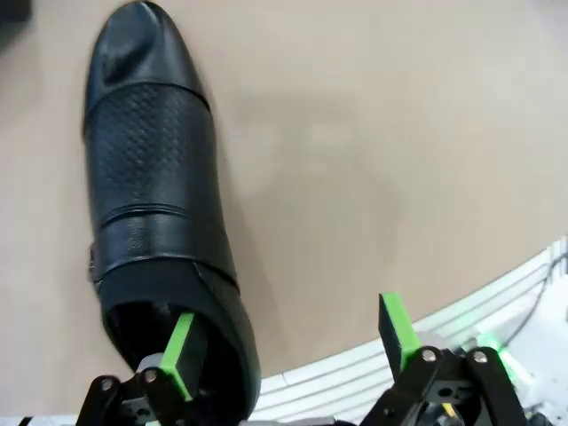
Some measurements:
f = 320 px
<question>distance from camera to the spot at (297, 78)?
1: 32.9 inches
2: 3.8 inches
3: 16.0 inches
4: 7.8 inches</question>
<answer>4</answer>
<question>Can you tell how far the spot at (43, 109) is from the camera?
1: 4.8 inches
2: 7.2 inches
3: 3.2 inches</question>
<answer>2</answer>
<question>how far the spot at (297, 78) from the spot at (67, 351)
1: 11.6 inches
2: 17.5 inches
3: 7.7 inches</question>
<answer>1</answer>
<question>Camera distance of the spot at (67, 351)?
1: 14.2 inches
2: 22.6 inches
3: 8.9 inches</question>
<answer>3</answer>
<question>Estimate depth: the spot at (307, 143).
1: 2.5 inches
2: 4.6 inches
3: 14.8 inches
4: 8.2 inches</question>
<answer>4</answer>
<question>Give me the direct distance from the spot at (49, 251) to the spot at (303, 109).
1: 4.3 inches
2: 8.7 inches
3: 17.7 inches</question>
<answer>2</answer>
